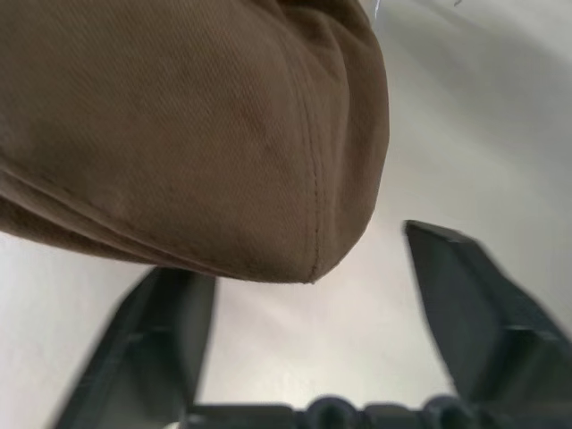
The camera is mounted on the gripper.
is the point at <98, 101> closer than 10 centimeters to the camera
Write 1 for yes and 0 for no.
1
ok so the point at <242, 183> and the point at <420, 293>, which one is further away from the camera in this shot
the point at <420, 293>
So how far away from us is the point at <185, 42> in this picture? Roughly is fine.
7 centimeters
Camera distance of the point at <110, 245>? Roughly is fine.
7 centimeters
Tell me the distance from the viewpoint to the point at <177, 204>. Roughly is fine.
6 centimeters
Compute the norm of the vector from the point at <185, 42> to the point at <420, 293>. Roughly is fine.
8 centimeters
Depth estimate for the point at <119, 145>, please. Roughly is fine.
6 centimeters
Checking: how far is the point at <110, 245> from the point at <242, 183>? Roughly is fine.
3 centimeters
